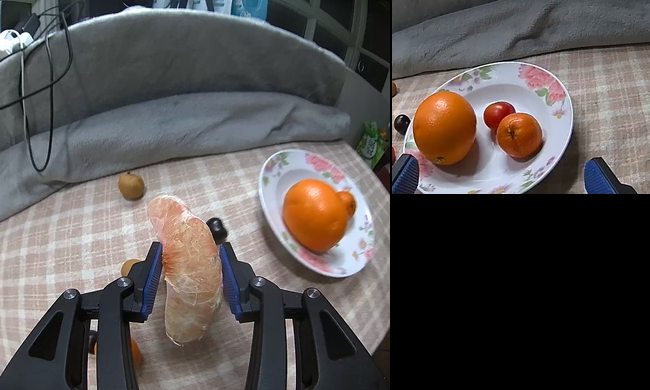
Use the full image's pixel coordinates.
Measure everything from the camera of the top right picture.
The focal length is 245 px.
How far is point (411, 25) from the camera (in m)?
0.405
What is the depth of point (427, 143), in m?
0.208
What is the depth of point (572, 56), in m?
0.319
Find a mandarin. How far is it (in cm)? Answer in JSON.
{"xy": [519, 134], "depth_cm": 20.5}
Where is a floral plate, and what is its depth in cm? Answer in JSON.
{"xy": [567, 116], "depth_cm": 21.0}
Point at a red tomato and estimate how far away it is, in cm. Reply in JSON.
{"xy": [498, 113], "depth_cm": 24.1}
